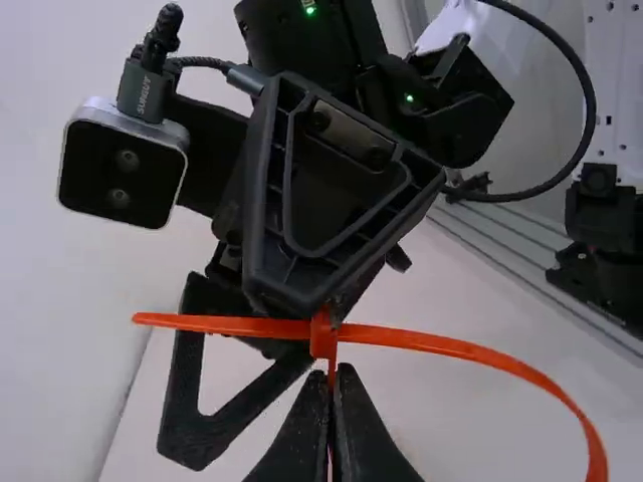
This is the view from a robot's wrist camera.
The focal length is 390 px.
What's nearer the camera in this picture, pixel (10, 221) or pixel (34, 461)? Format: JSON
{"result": "pixel (34, 461)"}
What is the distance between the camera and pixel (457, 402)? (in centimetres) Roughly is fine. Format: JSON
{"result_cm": 45}
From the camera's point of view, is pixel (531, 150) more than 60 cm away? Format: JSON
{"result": true}
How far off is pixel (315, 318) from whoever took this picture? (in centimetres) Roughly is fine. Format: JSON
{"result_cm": 9}
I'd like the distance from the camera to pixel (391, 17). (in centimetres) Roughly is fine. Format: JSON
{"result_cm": 80}
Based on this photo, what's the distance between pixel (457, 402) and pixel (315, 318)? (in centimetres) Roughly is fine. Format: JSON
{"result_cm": 43}
